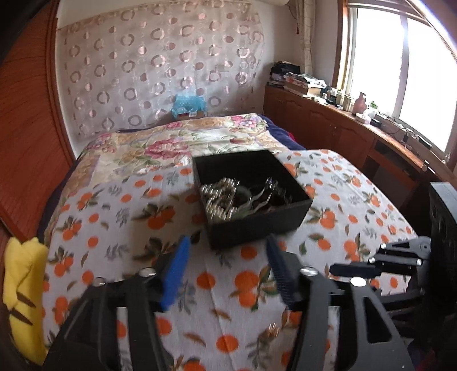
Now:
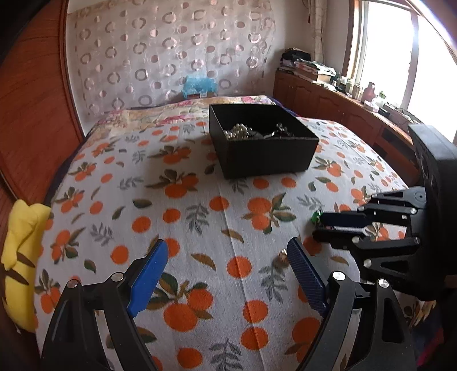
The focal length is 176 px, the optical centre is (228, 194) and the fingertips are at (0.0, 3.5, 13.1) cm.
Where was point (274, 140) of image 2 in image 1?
[261, 215]
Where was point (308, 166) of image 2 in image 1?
[300, 223]
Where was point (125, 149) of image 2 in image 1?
[108, 205]
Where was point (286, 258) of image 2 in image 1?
[272, 332]
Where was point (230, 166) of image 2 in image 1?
[214, 241]
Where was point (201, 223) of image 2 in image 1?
[189, 302]
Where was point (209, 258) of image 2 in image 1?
[199, 336]
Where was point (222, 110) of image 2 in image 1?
[206, 162]
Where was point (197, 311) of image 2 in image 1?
out of view
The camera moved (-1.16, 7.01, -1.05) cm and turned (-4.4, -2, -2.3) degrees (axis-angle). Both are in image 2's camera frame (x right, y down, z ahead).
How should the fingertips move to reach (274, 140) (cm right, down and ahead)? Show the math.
In image 1: (261, 215)
Lens distortion: small
Corrected for the turn = (261, 215) rotated by (4.4, 2, 2.3) degrees = (267, 203)
Shift in y = 203 - 140 = 63 px
Pixels from centre = 203 - 194 = 9 px
Depth = (focal length · move down - pixels from centre · move ahead) / shift = (176 · 7.01 - 9 · (-1.05)) / 63 = (1233.76 - (-9.45)) / 63 = 1243.21 / 63 = 19.7 cm
Right of the camera ≈ 5.5 cm
Down from the camera ≈ -6.4 cm
Offset = (right, down, depth) - fingertips = (5.5, -6.4, 19.7) - (0.0, 3.5, 13.1) = (5.5, -9.9, 6.6) cm
Between the fingers? no
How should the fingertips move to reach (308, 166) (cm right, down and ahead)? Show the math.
In image 1: (300, 223)
Lens distortion: too large to triangulate
Depth ≈ 23.7 cm
Right of the camera ≈ 11.8 cm
Down from the camera ≈ -4.1 cm
Offset = (right, down, depth) - fingertips = (11.8, -4.1, 23.7) - (0.0, 3.5, 13.1) = (11.8, -7.6, 10.6) cm
Between the fingers? no
